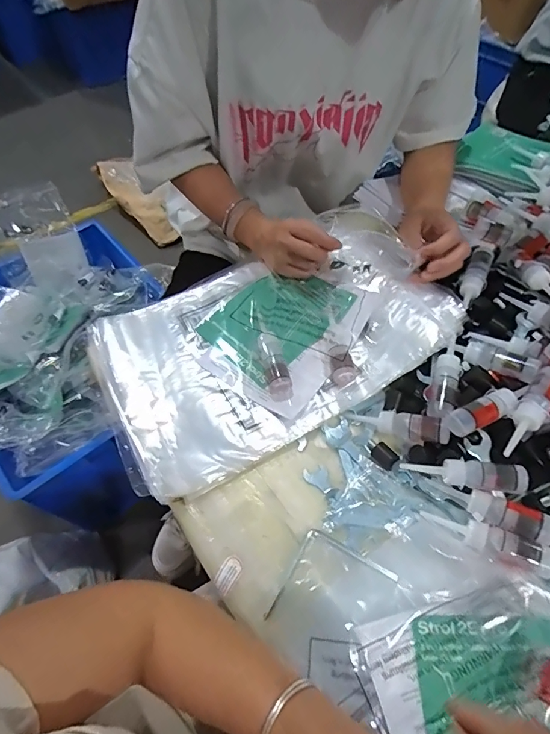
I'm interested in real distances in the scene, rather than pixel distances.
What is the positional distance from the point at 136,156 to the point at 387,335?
42.1 cm

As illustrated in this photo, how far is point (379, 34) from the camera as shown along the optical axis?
511 mm

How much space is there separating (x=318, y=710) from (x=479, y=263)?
486 millimetres

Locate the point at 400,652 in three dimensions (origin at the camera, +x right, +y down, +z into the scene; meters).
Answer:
(0.103, 0.234, 0.335)

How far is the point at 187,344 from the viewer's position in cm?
50.7

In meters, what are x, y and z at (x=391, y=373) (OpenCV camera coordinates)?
(0.131, 0.008, 0.461)

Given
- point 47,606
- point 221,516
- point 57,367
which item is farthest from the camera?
point 57,367

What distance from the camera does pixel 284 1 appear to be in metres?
0.464

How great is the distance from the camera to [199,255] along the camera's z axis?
0.759 m

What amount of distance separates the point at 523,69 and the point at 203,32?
126.1cm

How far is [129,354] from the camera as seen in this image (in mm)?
493

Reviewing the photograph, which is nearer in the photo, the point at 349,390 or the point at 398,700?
the point at 398,700

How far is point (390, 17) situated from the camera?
0.499 metres

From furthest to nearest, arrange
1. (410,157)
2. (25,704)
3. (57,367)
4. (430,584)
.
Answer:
1. (57,367)
2. (410,157)
3. (430,584)
4. (25,704)

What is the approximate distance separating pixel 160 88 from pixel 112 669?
0.598m

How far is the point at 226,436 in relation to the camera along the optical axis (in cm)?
43.8

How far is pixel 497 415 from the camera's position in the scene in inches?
15.45

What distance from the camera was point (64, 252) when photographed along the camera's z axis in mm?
1076

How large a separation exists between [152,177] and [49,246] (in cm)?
62.8

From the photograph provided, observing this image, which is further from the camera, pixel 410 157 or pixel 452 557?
pixel 410 157

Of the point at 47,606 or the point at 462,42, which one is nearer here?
the point at 47,606

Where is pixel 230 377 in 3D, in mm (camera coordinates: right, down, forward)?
(-52, 12, 479)
